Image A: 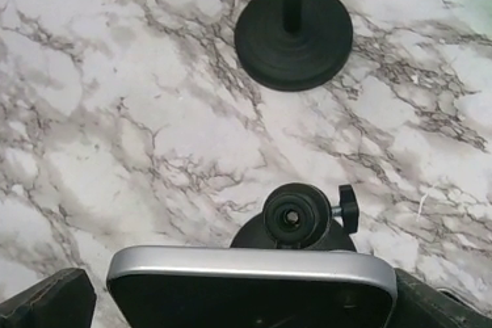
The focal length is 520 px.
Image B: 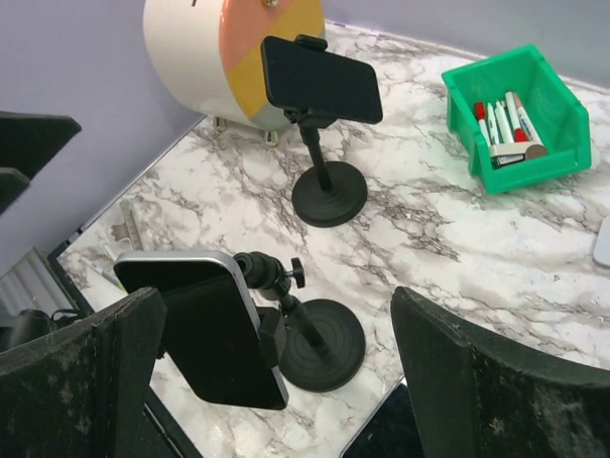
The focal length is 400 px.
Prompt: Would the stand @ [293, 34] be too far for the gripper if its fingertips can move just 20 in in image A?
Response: nope

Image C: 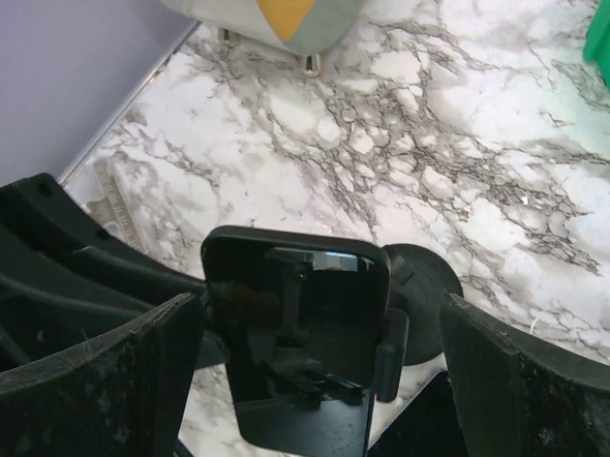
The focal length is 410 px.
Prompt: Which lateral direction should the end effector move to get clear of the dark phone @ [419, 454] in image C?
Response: left

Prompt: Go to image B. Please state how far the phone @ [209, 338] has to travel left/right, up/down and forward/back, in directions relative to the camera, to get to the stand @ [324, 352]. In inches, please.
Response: right by 3.4 in, down by 2.8 in, forward by 9.1 in

